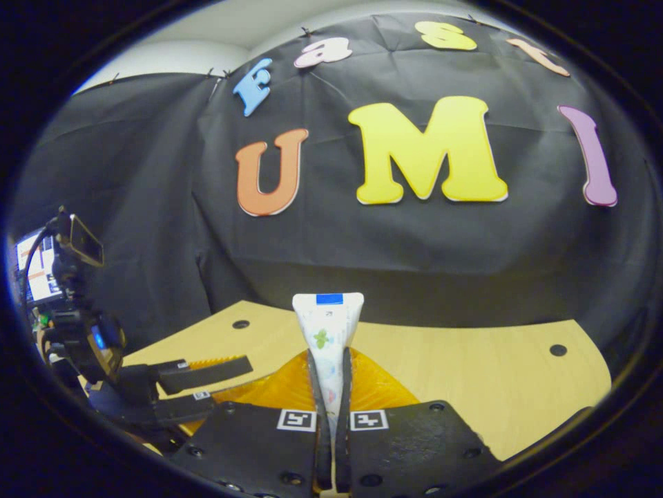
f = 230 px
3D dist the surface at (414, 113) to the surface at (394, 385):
23.1 in.
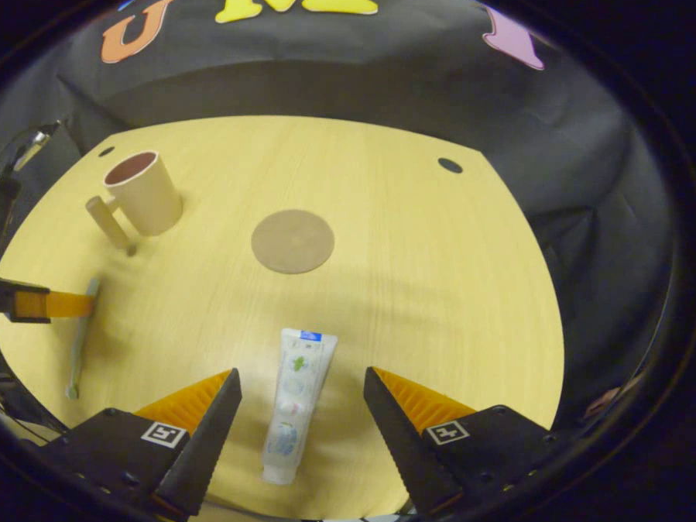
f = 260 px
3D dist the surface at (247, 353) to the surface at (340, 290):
4.0 in.
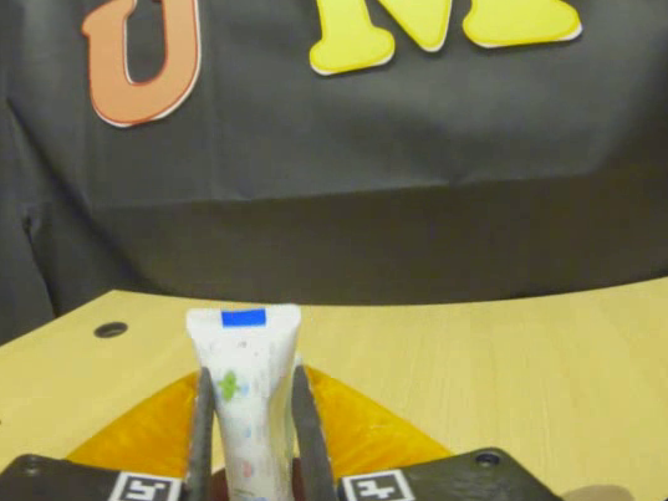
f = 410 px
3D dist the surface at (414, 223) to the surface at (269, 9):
15.4 in.
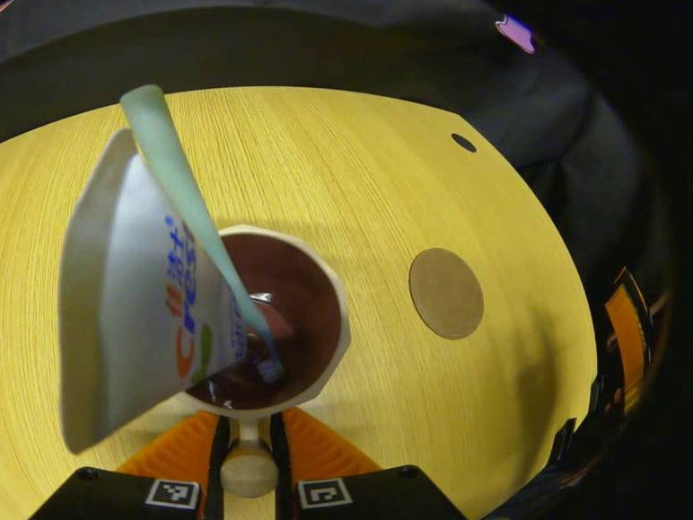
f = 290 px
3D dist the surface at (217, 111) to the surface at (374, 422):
16.7 in.
